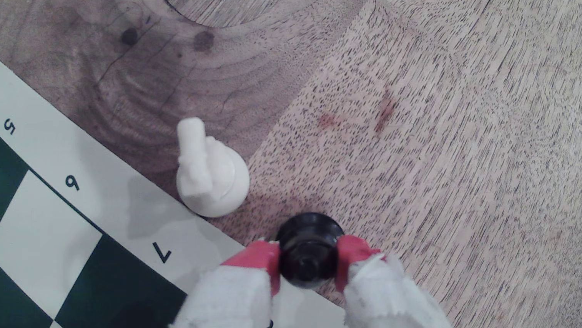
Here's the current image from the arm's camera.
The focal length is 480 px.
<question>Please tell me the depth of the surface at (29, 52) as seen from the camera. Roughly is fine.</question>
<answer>Looks like 15 cm.</answer>
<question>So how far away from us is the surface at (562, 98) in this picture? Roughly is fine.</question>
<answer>15 cm.</answer>
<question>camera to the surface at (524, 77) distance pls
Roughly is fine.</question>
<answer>It's 15 cm away.</answer>
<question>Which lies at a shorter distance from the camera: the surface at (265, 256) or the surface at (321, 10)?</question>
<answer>The surface at (265, 256), I think.</answer>
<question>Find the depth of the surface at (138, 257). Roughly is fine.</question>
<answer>Estimated at 14 cm.</answer>
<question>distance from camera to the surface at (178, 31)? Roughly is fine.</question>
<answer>15 cm.</answer>
